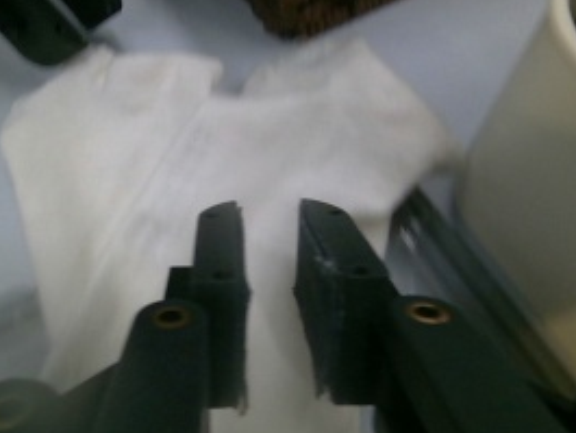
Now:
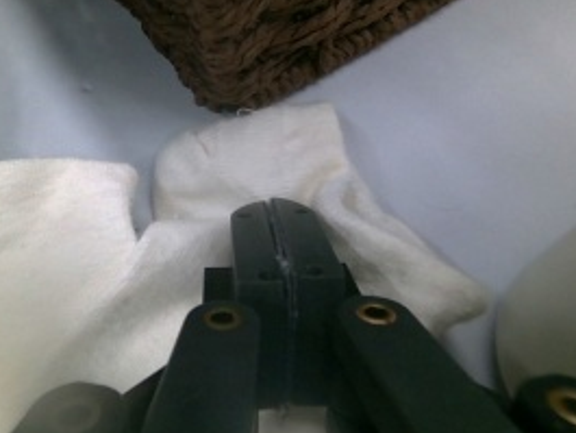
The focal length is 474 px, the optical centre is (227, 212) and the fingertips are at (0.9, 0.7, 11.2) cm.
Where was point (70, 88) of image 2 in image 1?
[171, 17]
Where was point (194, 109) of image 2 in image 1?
[263, 36]
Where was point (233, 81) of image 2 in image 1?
[294, 13]
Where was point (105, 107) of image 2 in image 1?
[197, 30]
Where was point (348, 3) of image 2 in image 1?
out of view
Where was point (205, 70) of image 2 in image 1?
[276, 4]
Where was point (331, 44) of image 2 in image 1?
out of view
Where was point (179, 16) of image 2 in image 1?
out of view
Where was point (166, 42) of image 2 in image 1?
out of view
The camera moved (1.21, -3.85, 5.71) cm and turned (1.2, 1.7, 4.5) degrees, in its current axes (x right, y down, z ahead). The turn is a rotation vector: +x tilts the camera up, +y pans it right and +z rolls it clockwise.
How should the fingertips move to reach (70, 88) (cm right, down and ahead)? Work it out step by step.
Same point in image 1: (171, 17)
Lens distortion: small
With the camera's turn undone = (171, 17) rotated by (-1.2, -1.7, -4.5) degrees = (143, 33)
Disparity in x = 143 - 70 = 73 px
Pixels from centre = 143 - 227 = -84 px
Depth = (focal length × move right - pixels from centre × move ahead) / disparity = (474 × 1.21 - (-84) × 5.71) / 73 = (573.54 - (-479.64)) / 73 = 1053.18 / 73 = 14.4 cm
Right of the camera = (x - centre x) × depth / focal length = (70 - 227) × 14.4 / 474 = -4.8 cm
Down from the camera = (y - centre y) × depth / focal length = (88 - 212) × 14.4 / 474 = -3.8 cm
From the fingertips = (right, down, depth) - fingertips = (-4.8, -3.8, 14.4) - (0.9, 0.7, 11.2) = (-5.7, -4.5, 3.2) cm
Between the fingers? no
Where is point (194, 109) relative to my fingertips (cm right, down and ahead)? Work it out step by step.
Same point in image 1: (263, 36)
Lens distortion: small
With the camera's turn undone = (263, 36) rotated by (-1.2, -1.7, -4.5) degrees = (235, 46)
Disparity in y = 46 - 109 = -63 px
Pixels from centre = 46 - 212 = -166 px
Depth = (focal length × move down - pixels from centre × move ahead) / disparity = (474 × (-3.85) - (-166) × 5.71) / (-63) = (-1824.9 - (-947.86)) / (-63) = -877.04 / (-63) = 13.9 cm
Right of the camera = (x - centre x) × depth / focal length = (194 - 227) × 13.9 / 474 = -1.0 cm
Down from the camera = (y - centre y) × depth / focal length = (109 - 212) × 13.9 / 474 = -3.0 cm
From the fingertips = (right, down, depth) - fingertips = (-1.0, -3.0, 13.9) - (0.9, 0.7, 11.2) = (-1.9, -3.7, 2.7) cm
Between the fingers? no
